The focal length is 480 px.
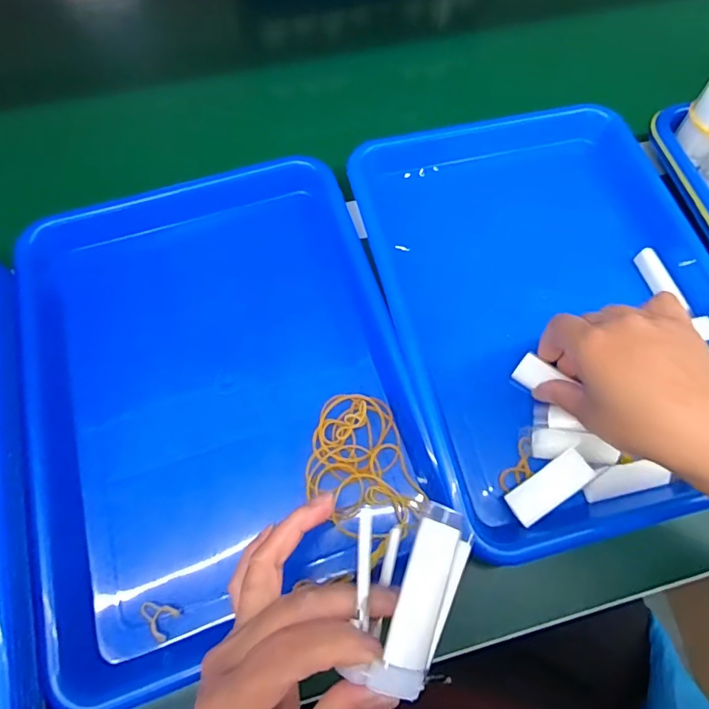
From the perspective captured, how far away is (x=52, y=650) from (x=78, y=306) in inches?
8.70

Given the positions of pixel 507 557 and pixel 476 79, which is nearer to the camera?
pixel 507 557

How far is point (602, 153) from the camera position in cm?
40.4

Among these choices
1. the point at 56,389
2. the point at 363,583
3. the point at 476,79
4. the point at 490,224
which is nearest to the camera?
the point at 363,583

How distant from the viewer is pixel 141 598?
302mm

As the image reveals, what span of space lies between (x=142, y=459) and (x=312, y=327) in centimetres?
15.1

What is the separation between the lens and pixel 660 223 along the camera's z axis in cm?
38.0

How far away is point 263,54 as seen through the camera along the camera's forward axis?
1.958ft

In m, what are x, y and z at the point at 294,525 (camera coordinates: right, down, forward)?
(-0.029, 0.083, 0.238)

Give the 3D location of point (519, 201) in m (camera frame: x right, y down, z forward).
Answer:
(0.148, -0.137, 0.418)

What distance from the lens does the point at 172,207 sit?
39.6 centimetres

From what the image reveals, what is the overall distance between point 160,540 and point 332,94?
603 millimetres

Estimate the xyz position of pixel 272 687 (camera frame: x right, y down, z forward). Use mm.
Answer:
(-30, 121, 182)

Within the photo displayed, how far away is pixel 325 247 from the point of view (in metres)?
0.380

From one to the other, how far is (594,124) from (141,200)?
0.390 meters

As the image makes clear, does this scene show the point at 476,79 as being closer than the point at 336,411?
No

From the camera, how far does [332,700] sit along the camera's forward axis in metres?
0.198

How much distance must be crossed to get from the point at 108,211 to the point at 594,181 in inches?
16.13

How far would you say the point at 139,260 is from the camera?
1.276 feet

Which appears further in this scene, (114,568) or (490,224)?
(490,224)

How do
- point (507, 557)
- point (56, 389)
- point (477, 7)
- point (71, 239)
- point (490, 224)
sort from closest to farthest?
point (507, 557), point (56, 389), point (71, 239), point (490, 224), point (477, 7)

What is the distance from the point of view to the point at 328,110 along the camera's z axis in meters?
0.673
